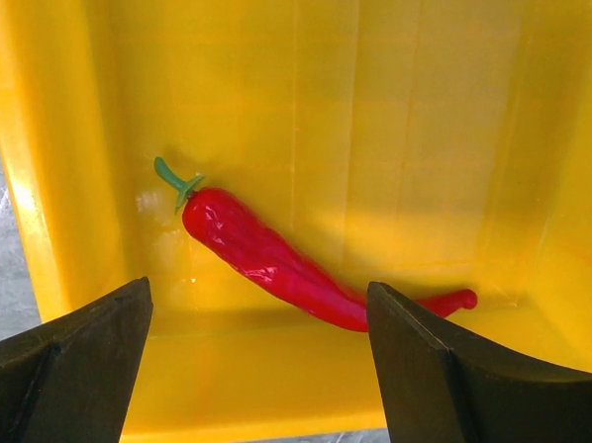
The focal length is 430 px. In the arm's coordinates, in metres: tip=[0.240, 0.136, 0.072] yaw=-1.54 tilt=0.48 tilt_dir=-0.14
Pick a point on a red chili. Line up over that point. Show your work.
Red chili: pixel (223, 224)
Spot straight below the gripper: (255, 245)
Error right in the picture ≈ -0.014 m
Error up in the picture ≈ 0.008 m
Picture right, in the arm's axes = (cos(yaw), sin(yaw)) = (cos(-1.54), sin(-1.54)) = (0.031, -1.000)
Picture up, in the arm's axes = (-sin(yaw), cos(yaw)) = (1.000, 0.031)
Move = error right × picture right + error up × picture up = -0.014 × (0.031, -1.000) + 0.008 × (1.000, 0.031) = (0.008, 0.014) m
Target = tip + move = (0.240, 0.136) + (0.008, 0.014) = (0.248, 0.150) m
Length of the move = √(0.008² + 0.014²) = 0.016 m
Lined up before moving (within 0.02 m)? 0.016 < 0.02, so yes
